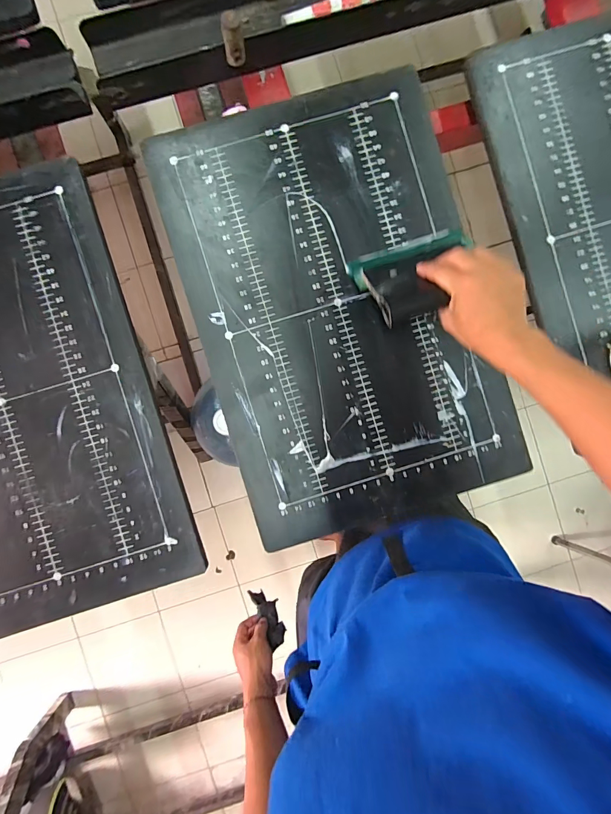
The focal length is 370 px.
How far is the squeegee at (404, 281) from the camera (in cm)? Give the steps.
Edge pixels: (354, 285), (469, 244)
Real span ≈ 16.2 cm
Apparent span = √((469 - 354)² + (285 - 244)²) = 122 px
Depth = focal length × real span / apparent span = 370 × 16.2 / 122 = 49.1 cm
